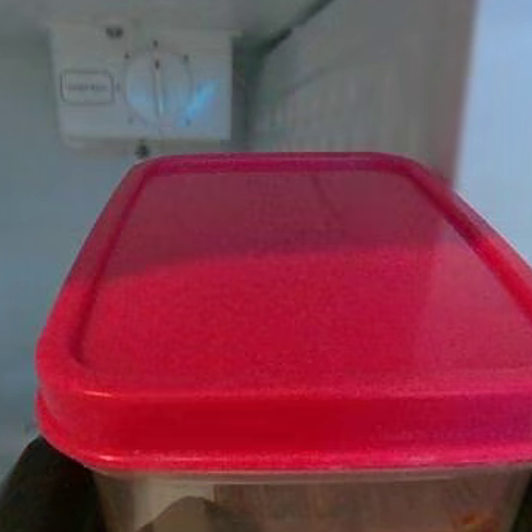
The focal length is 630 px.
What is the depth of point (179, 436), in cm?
6.0
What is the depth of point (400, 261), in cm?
8.4
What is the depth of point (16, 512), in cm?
6.5
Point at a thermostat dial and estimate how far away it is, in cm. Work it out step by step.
Location: (157, 90)
Edges: (158, 48), (158, 126)
Size in the image = 126 − 48 = 78 px
Real size ≈ 3.8 cm
Distance from the camera = focal length × real size / size in the image = 630 × 3.8 / 78 = 30.7 cm
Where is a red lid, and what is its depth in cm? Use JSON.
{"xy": [307, 304], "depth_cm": 7.3}
